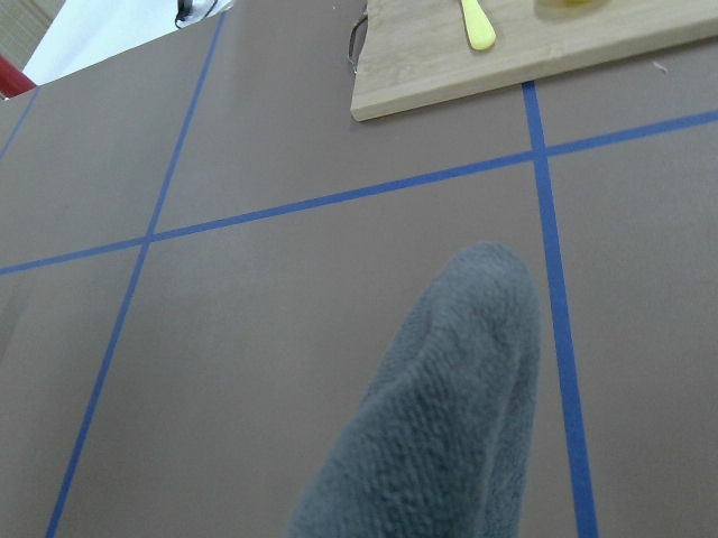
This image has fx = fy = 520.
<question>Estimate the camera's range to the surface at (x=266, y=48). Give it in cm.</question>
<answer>Looking through the camera, the surface at (x=266, y=48) is about 64.5 cm away.</answer>
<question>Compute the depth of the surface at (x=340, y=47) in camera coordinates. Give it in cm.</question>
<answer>The camera is separated from the surface at (x=340, y=47) by 58.0 cm.</answer>
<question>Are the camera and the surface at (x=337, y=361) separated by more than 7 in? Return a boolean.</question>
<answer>true</answer>
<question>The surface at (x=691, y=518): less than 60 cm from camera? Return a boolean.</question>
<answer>true</answer>
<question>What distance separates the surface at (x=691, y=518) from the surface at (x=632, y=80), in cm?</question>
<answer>The 3D distance between the surface at (x=691, y=518) and the surface at (x=632, y=80) comes to 30.7 cm.</answer>
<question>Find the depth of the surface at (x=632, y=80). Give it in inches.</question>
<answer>From where the picture was taken, the surface at (x=632, y=80) is about 15.7 in away.</answer>
